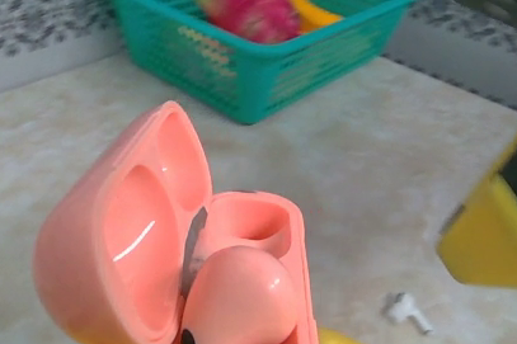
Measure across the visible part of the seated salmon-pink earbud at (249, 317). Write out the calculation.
True size ≈ 1.4 cm
Edges: (186, 305), (294, 327)
Apparent size = √((294 - 186)² + (327 - 305)²) = 110 px
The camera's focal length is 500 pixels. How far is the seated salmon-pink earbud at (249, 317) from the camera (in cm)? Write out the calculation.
Depth = focal length × true size / apparent size = 500 × 1.4 / 110 = 6.4 cm
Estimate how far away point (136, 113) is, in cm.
52.5
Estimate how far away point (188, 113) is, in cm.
53.5
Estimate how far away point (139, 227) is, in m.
0.070
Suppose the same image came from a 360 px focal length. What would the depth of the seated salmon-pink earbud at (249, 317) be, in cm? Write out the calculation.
Depth = focal length × true size / apparent size = 360 × 1.4 / 110 = 4.6 cm
